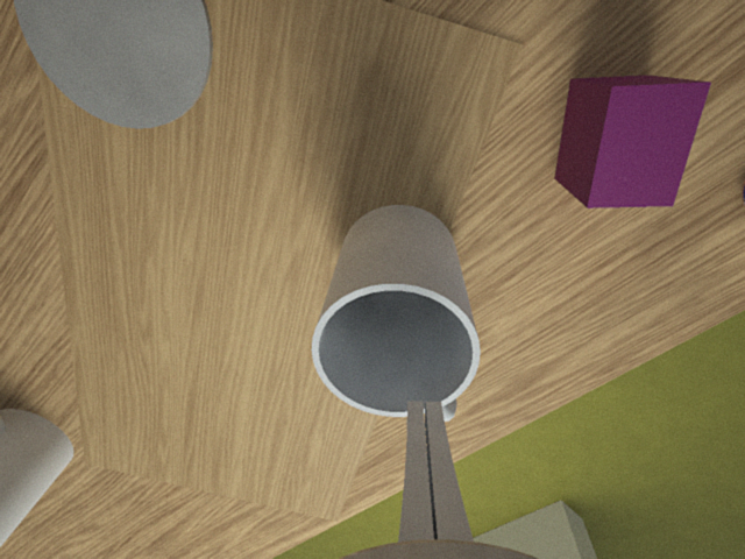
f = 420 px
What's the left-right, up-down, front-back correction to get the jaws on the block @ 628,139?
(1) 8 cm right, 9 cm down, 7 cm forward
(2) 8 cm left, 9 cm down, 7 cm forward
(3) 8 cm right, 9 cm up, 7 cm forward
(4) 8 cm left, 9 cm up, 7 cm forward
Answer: 3
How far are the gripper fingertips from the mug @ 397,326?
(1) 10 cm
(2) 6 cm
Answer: 1
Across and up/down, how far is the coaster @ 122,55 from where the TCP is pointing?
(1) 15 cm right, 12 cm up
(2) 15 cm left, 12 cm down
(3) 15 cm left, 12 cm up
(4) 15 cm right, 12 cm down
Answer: 3
